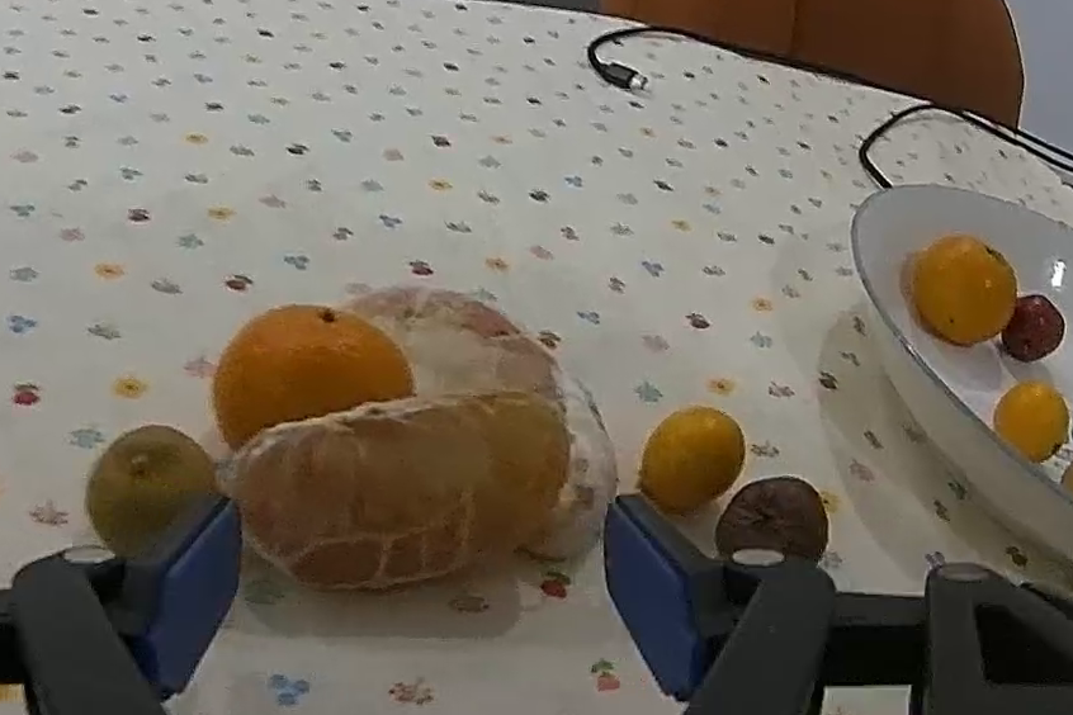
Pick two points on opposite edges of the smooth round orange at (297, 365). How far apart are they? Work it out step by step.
Physical size ≈ 4.0 cm
Opposite edges: (212, 392), (389, 338)
Size in the image = √((389 − 212)² + (392 − 338)²) = 185 px
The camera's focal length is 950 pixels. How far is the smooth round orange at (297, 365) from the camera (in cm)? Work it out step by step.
Depth = focal length × physical size / size in the image = 950 × 4.0 / 185 = 20.5 cm
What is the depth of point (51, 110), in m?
0.34
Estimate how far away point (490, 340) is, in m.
0.23
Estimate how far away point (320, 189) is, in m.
0.32
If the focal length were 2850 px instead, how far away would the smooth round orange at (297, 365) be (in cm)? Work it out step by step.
Depth = focal length × physical size / size in the image = 2850 × 4.0 / 185 = 61.6 cm
